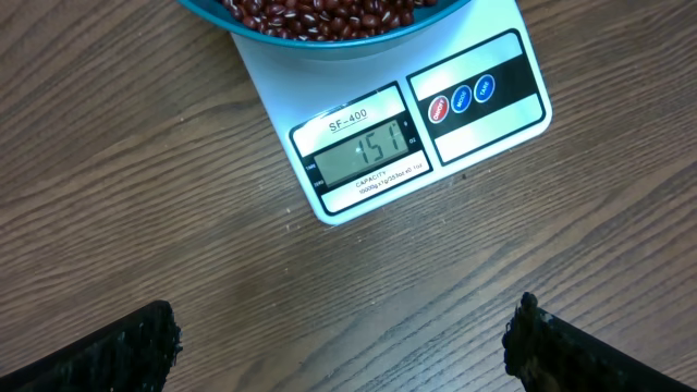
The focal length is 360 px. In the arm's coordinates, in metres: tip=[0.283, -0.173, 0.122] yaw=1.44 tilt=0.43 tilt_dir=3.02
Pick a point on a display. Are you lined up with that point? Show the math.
Display: at (378, 145)
Where the gripper would land: (348, 244)
Error right in the image ≈ 0.016 m
Error up in the image ≈ 0.061 m
Image right, in the arm's axes = (cos(yaw), sin(yaw)) = (cos(1.44), sin(1.44)) = (0.130, 0.991)
Image up, in the arm's axes = (-sin(yaw), cos(yaw)) = (-0.991, 0.130)
Move = error right * image right + error up * image up = 0.016 * (0.130, 0.991) + 0.061 * (-0.991, 0.130) = (-0.058, 0.024) m
Goal = tip + move = (0.283, -0.173) + (-0.058, 0.024) = (0.225, -0.149) m
Length of the move = sqrt((-0.058)^2 + 0.024^2) = 0.063 m
Lined up (within 0.02 m)? 0.063 >= 0.02, so no
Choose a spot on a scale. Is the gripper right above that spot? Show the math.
Scale: at (390, 118)
Where the gripper would land: (348, 244)
Error right in the image ≈ 0.022 m
Error up in the image ≈ 0.076 m
Image right, in the arm's axes = (cos(yaw), sin(yaw)) = (cos(1.44), sin(1.44)) = (0.130, 0.991)
Image up, in the arm's axes = (-sin(yaw), cos(yaw)) = (-0.991, 0.130)
Move = error right * image right + error up * image up = 0.022 * (0.130, 0.991) + 0.076 * (-0.991, 0.130) = (-0.072, 0.032) m
Goal = tip + move = (0.283, -0.173) + (-0.072, 0.032) = (0.211, -0.141) m
Length of the move = sqrt((-0.072)^2 + 0.032^2) = 0.079 m
Lined up (within 0.02 m)? 0.079 >= 0.02, so no
